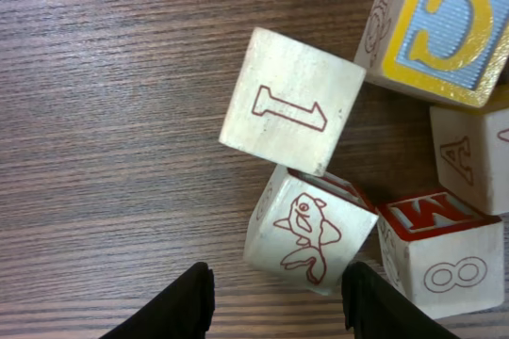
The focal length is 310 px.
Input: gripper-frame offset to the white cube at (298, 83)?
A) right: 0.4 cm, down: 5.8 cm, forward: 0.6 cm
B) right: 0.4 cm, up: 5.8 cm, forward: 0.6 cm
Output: B) right: 0.4 cm, up: 5.8 cm, forward: 0.6 cm
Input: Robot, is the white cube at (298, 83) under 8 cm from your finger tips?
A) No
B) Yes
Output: B) Yes
